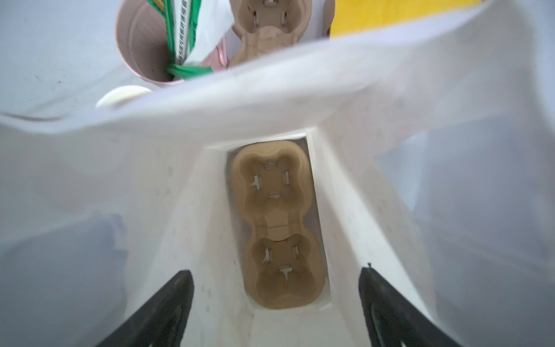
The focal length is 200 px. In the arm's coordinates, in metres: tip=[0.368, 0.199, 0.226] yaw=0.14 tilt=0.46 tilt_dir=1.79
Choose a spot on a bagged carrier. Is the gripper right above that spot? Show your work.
Bagged carrier: pixel (277, 225)
Going straight down, the gripper lands at: (277, 205)
Offset right in the picture ≈ 0.002 m
Offset up in the picture ≈ -0.024 m
Picture right, in the arm's axes = (cos(yaw), sin(yaw)) = (cos(0.14), sin(0.14)) = (0.990, 0.140)
Picture up, in the arm's axes = (-sin(yaw), cos(yaw)) = (-0.140, 0.990)
Move = offset right × picture right + offset up × picture up = 0.002 × (0.990, 0.140) + (-0.024) × (-0.140, 0.990) = (0.005, -0.023) m
New position = tip + move = (0.368, 0.199) + (0.005, -0.023) = (0.373, 0.176) m
Length of the move = √(0.005² + (-0.023)²) = 0.024 m
Lined up (within 0.02 m)? 0.024 ≥ 0.02, so no
